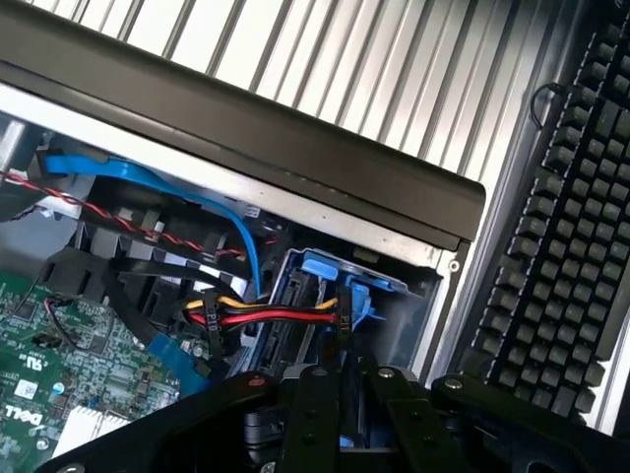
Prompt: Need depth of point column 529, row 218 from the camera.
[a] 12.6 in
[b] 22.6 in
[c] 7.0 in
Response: a

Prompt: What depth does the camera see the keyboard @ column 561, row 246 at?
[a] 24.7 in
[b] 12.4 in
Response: b

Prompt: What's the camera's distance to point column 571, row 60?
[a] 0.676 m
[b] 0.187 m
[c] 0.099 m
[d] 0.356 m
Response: d

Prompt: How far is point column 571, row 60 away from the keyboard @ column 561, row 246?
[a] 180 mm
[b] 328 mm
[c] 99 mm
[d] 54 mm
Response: a

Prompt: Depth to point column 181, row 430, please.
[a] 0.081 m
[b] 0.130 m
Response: a

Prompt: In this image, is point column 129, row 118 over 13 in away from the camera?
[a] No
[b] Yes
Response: a

